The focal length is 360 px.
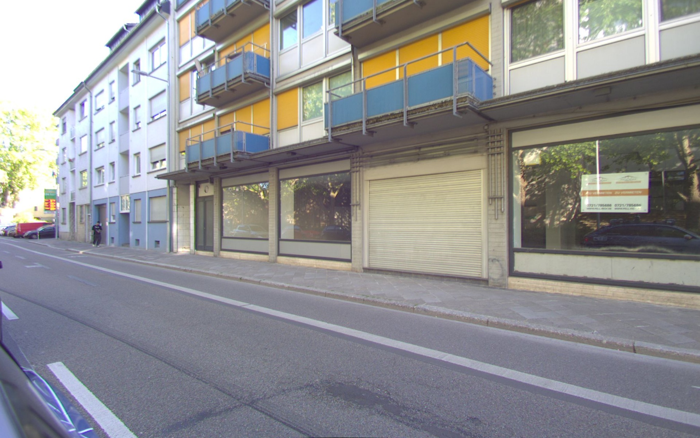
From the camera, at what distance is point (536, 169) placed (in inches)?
475

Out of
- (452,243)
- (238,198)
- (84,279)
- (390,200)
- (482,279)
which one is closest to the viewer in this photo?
(482,279)

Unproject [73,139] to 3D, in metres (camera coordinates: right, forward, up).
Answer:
(-24.84, 33.38, 6.95)

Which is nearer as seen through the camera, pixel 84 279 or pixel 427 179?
pixel 427 179

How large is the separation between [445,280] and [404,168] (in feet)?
9.76

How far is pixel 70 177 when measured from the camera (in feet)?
112

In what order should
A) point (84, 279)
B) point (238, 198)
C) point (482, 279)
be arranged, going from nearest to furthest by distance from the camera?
point (482, 279)
point (84, 279)
point (238, 198)

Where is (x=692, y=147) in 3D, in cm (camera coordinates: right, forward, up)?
(733, 767, 145)

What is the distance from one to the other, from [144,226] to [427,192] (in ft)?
60.3

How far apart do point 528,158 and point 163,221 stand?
18.0 m

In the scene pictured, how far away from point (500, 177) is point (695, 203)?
1447cm

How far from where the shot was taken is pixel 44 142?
255 feet

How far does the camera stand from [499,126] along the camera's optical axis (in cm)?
790

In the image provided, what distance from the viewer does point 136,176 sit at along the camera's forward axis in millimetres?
22111

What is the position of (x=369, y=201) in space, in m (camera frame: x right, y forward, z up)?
(0.70, 10.38, 0.45)

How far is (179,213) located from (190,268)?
254 inches

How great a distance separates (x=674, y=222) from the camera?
16.4 metres

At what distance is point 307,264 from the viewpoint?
39.5 ft

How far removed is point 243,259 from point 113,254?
32.9ft

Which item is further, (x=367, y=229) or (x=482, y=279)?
(x=367, y=229)

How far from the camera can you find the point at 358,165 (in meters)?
10.5

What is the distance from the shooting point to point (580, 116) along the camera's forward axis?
704 centimetres

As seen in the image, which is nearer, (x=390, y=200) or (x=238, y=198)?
(x=390, y=200)
